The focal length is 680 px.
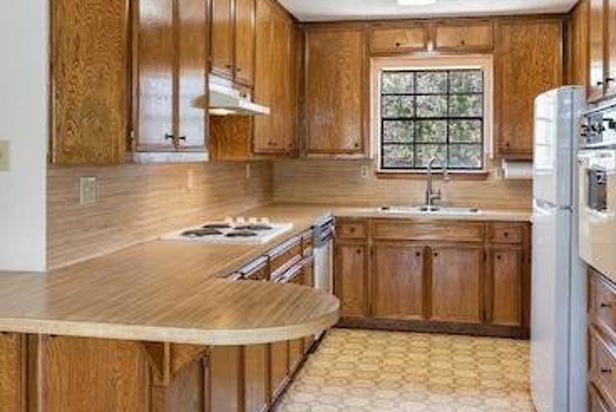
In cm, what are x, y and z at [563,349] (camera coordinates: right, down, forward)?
(113, 63, 306)

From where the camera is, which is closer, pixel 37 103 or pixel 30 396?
pixel 30 396

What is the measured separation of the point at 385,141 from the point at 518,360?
1992 millimetres

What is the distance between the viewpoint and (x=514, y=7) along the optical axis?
15.1ft

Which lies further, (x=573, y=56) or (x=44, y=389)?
(x=573, y=56)

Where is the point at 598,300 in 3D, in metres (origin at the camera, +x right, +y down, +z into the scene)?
(1.18, 0.38, 2.80)

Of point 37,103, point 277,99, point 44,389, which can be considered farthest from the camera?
point 277,99

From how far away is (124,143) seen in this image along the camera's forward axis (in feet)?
7.87

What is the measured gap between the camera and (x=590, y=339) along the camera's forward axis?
2.94 m

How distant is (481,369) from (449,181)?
1.69 metres

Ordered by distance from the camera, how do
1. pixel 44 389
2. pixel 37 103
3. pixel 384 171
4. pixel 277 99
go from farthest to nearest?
pixel 384 171
pixel 277 99
pixel 37 103
pixel 44 389

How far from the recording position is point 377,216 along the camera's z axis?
190 inches

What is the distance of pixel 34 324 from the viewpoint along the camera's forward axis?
71.0 inches

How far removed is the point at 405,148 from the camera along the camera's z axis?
542 centimetres

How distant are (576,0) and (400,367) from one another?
2620 millimetres

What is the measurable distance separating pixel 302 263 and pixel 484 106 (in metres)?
2.27

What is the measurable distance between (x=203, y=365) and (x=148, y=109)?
3.16 ft

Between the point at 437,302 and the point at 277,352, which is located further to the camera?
the point at 437,302

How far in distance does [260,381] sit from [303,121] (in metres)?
2.62

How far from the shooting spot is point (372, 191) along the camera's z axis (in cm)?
547

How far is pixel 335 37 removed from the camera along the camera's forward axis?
5.14m

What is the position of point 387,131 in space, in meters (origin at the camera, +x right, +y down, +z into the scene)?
(0.64, -0.60, 5.44)

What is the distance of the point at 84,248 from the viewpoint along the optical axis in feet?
9.03
